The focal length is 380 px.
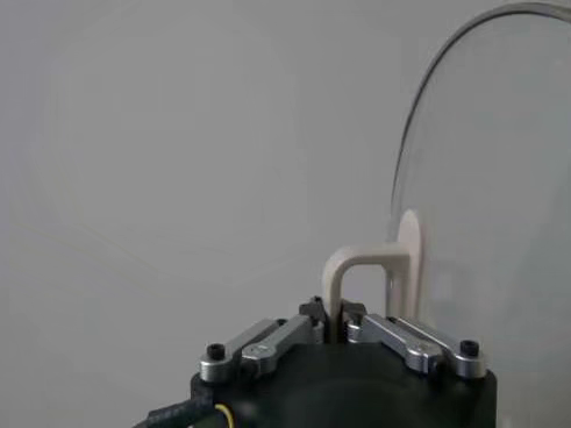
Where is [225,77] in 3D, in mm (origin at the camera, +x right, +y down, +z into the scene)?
(-91, -208, 591)

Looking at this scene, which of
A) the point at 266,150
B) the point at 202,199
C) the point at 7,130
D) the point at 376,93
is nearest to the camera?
the point at 376,93

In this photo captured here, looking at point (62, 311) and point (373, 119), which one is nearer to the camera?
point (373, 119)

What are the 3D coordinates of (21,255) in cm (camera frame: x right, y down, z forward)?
(-51.8, 8.1, 78.1)

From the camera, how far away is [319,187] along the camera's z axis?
601 mm

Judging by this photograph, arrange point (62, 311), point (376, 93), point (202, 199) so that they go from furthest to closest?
point (62, 311)
point (202, 199)
point (376, 93)

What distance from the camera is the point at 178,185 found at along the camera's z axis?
2.166 ft

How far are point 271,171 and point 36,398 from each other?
76.1 cm

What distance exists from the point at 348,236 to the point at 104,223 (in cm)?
44.4

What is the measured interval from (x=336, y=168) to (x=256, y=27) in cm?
23.6

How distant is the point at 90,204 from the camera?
28.03 inches

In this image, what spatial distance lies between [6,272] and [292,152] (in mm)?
645

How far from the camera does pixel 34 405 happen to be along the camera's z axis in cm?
88.6

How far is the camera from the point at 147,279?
2.381ft

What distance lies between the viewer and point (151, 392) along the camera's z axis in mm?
793

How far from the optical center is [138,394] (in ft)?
2.632

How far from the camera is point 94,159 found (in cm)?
68.5

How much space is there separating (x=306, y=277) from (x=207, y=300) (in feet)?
0.640

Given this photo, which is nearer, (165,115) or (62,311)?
(165,115)

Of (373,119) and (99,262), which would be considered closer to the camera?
(373,119)

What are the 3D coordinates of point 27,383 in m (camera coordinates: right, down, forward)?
(-0.568, 0.373, 0.870)

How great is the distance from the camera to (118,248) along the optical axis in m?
0.723

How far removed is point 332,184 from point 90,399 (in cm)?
70.5
